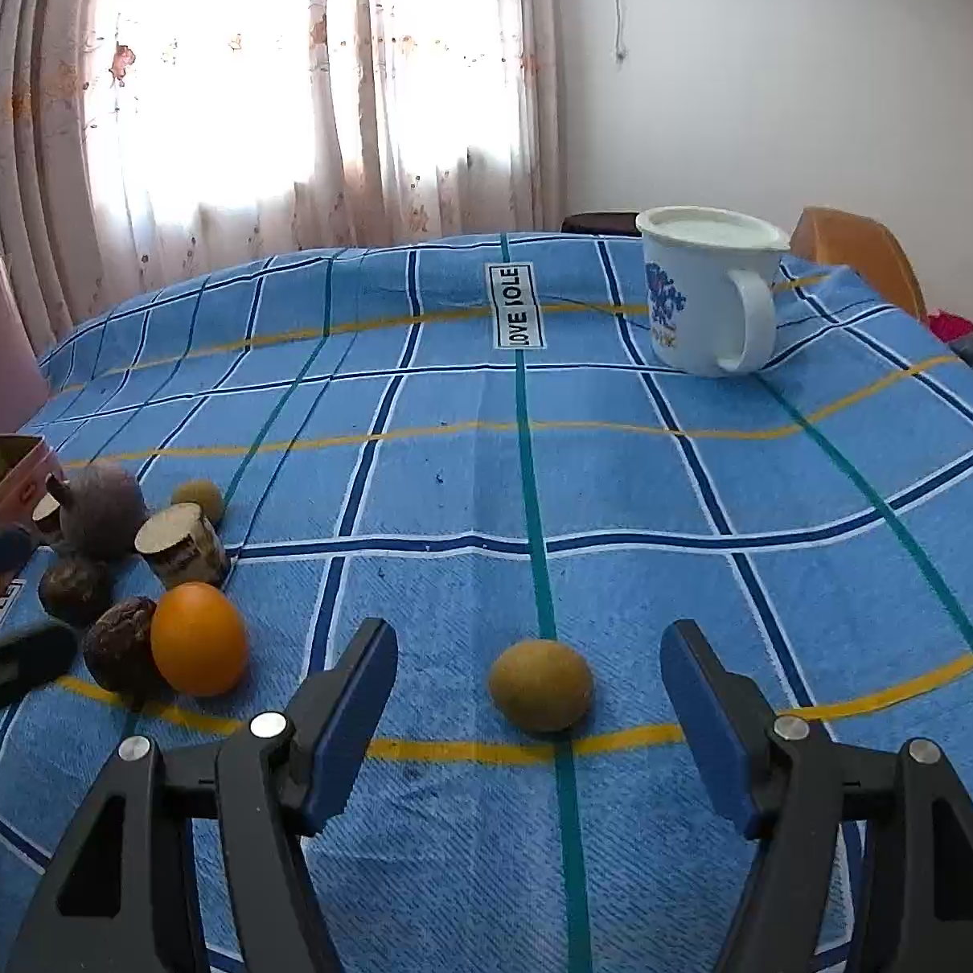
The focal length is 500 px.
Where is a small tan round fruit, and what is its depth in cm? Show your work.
Location: (540, 683)
Edge pixels: (487, 685), (593, 685)
Apparent size = 593 − 487 = 106 px
True size ≈ 2.8 cm
Distance from the camera = focal length × true size ÷ apparent size = 500 × 2.8 ÷ 106 = 13.2 cm
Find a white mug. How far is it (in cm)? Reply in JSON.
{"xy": [710, 261], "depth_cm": 24.0}
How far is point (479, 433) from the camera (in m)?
0.24
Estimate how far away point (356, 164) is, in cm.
118.5
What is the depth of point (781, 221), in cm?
176.6
